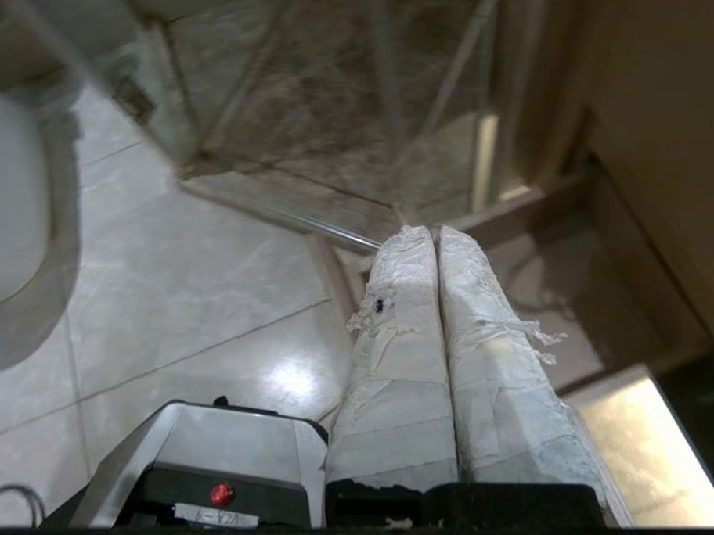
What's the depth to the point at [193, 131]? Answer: 46.8 inches
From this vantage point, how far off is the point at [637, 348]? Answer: 27.4 inches
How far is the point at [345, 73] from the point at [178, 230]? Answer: 22.0 inches
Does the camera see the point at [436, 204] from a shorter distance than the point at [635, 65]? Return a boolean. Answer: false
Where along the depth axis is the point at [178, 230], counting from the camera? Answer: 47.4 inches
